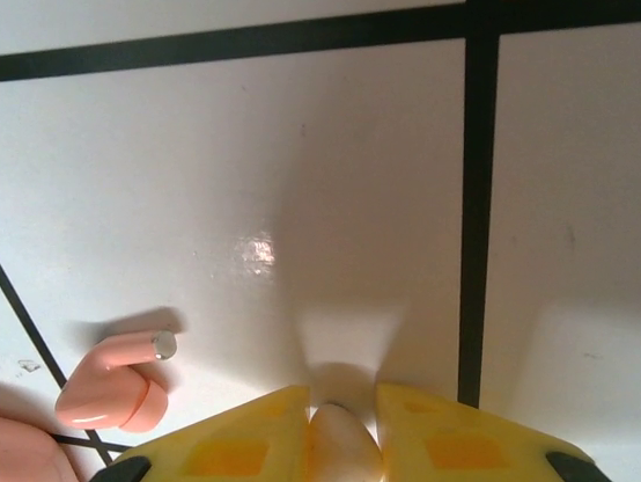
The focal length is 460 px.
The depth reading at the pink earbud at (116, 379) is 0.098 metres.
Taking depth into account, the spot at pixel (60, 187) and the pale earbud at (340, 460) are 0.072 metres apart.
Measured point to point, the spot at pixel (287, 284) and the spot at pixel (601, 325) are 0.051 metres apart.
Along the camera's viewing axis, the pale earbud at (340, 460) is 0.085 metres out.
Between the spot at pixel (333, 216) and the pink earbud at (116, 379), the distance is 0.063 metres.
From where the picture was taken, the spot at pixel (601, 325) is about 0.069 metres away.
